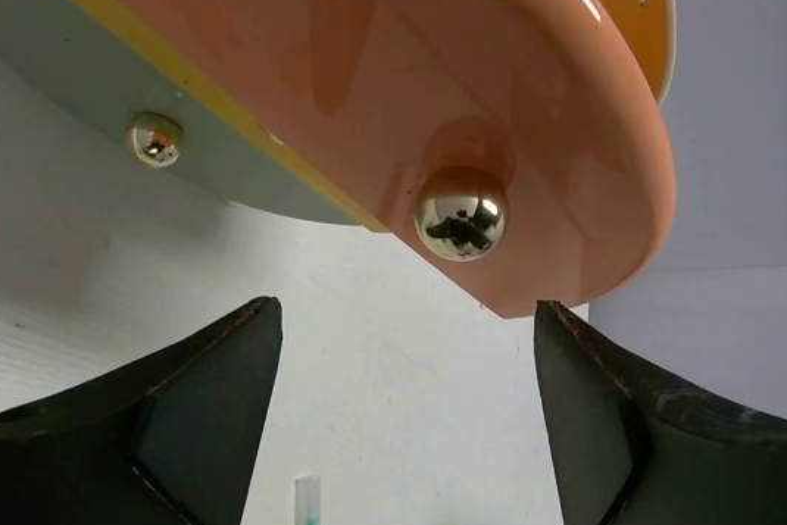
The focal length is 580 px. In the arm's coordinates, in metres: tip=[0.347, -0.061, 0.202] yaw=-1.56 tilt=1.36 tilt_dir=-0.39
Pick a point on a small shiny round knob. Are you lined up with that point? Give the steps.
Small shiny round knob: pixel (459, 216)
Going straight down, the gripper lands at: (18, 337)
Offset right in the image: about -0.012 m, ignoring height (the point only appears right of the landing spot because of the viewpoint)
Offset up in the image: about 0.020 m
Image right, in the arm's axes = (cos(yaw), sin(yaw)) = (cos(-1.56), sin(-1.56)) = (0.011, -1.000)
Image up, in the arm's axes = (-sin(yaw), cos(yaw)) = (1.000, 0.011)
Move = offset right * image right + offset up * image up = -0.012 * (0.011, -1.000) + 0.020 * (1.000, 0.011) = (0.020, 0.012) m
Target = tip + move = (0.347, -0.061) + (0.020, 0.012) = (0.367, -0.049) m
Length of the move = sqrt(0.020^2 + 0.012^2) = 0.023 m
Lined up (within 0.02 m)? 0.023 >= 0.02, so no
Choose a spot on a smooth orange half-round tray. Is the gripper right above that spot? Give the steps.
Smooth orange half-round tray: pixel (540, 65)
Going straight down, the gripper lands at: (18, 337)
Offset right in the image: about -0.035 m, ignoring height (the point only appears right of the landing spot because of the viewpoint)
Offset up in the image: about 0.039 m
Image right, in the arm's axes = (cos(yaw), sin(yaw)) = (cos(-1.56), sin(-1.56)) = (0.011, -1.000)
Image up, in the arm's axes = (-sin(yaw), cos(yaw)) = (1.000, 0.011)
Move = offset right * image right + offset up * image up = -0.035 * (0.011, -1.000) + 0.039 * (1.000, 0.011) = (0.039, 0.035) m
Target = tip + move = (0.347, -0.061) + (0.039, 0.035) = (0.386, -0.026) m
Length of the move = sqrt(0.039^2 + 0.035^2) = 0.052 m
Lined up (within 0.02 m)? 0.052 >= 0.02, so no
